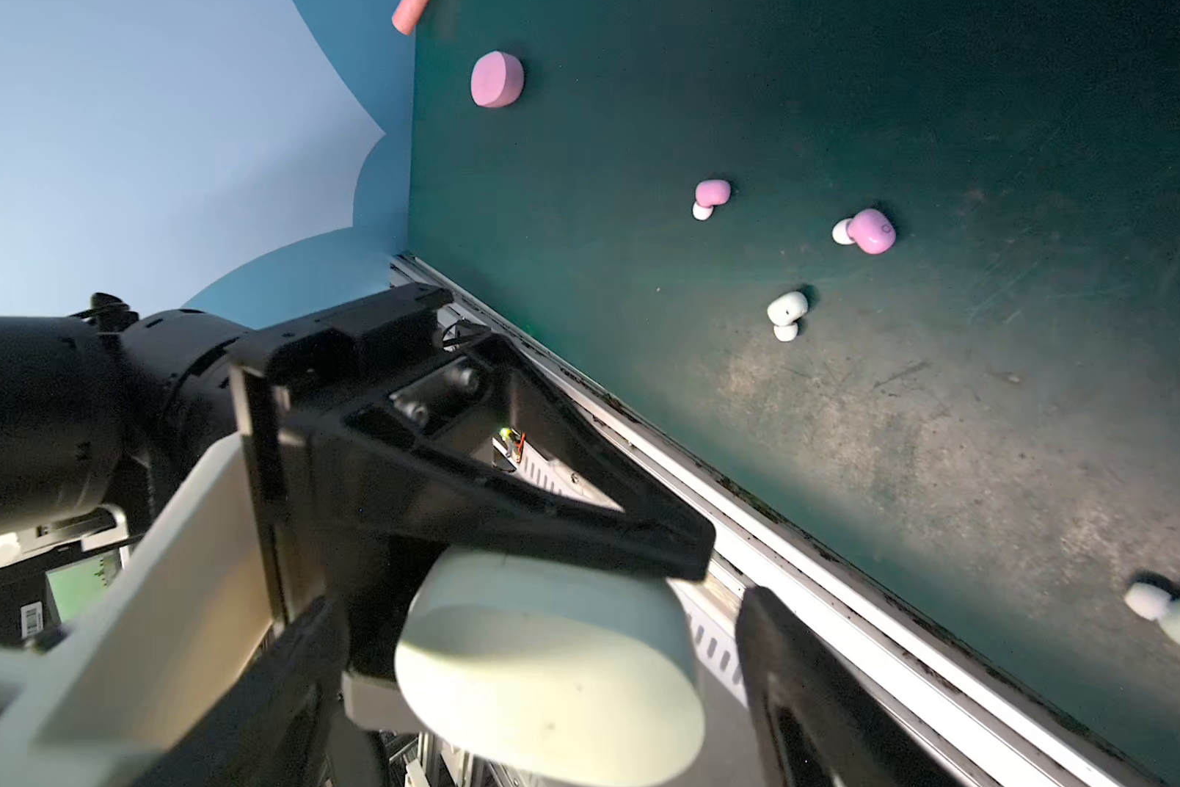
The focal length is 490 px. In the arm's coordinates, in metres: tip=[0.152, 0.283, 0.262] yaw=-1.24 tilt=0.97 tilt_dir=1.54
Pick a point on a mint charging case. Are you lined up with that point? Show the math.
Mint charging case: at (548, 678)
Where the gripper would land if lowered vertically: (519, 615)
Offset right in the picture ≈ 0.008 m
Offset up in the picture ≈ -0.009 m
Picture right, in the arm's axes = (cos(yaw), sin(yaw)) = (cos(-1.24), sin(-1.24)) = (0.325, -0.946)
Picture up, in the arm's axes = (-sin(yaw), cos(yaw)) = (0.946, 0.325)
Move = offset right × picture right + offset up × picture up = 0.008 × (0.325, -0.946) + (-0.009) × (0.946, 0.325) = (-0.006, -0.010) m
Goal = tip + move = (0.152, 0.283) + (-0.006, -0.010) = (0.146, 0.273) m
Distance to move = √((-0.006)² + (-0.010)²) = 0.012 m
Lined up (within 0.02 m)? 0.012 < 0.02, so yes
